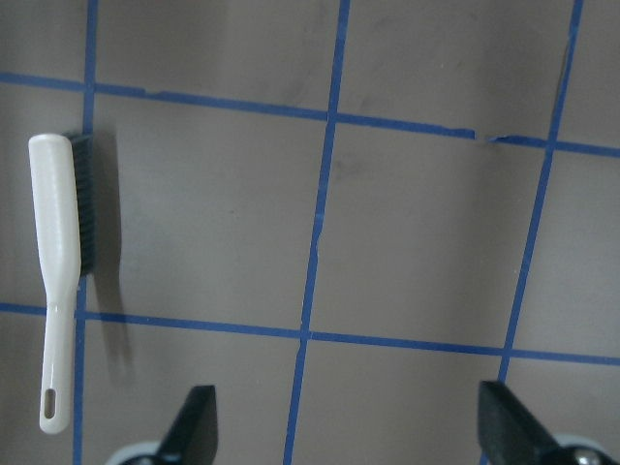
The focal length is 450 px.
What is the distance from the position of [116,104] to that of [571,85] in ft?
1.534

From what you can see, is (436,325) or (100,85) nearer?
(100,85)

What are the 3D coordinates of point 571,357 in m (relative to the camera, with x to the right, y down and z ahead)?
(0.300, 0.151, 0.525)

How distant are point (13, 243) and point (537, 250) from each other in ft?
1.854

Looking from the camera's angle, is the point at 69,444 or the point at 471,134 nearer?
the point at 471,134

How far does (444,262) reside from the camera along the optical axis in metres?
0.495

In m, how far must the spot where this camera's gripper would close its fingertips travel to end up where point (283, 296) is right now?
0.337

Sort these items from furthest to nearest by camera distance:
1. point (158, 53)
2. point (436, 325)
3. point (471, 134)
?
point (436, 325) > point (471, 134) > point (158, 53)

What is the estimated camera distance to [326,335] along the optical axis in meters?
0.503

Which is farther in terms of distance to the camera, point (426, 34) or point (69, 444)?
point (69, 444)

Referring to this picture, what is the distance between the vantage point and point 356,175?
47.3cm

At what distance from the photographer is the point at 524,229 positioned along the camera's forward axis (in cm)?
49.3

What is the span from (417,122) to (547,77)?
0.144m

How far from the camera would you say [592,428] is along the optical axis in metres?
0.544

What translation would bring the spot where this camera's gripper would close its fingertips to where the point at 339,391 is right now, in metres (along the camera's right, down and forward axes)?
(0.017, 0.127, 0.357)

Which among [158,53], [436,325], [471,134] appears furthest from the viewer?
[436,325]

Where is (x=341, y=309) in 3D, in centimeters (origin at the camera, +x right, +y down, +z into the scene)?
(2.9, 8.9, 49.9)

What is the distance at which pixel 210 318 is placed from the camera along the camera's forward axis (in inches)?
19.41

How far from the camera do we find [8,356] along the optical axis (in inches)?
19.23

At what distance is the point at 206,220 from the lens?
47.4cm

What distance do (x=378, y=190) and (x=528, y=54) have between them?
206 mm

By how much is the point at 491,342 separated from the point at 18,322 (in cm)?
52.6

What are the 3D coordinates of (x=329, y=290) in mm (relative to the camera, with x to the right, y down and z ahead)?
(15, 67, 494)

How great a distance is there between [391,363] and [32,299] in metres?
0.401

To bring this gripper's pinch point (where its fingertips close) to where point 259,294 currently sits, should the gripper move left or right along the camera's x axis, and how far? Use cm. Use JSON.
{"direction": "left", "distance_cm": 7.3}

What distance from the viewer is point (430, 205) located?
483mm

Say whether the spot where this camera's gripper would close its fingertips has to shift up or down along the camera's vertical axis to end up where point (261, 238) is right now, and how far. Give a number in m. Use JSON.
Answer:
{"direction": "up", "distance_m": 0.050}
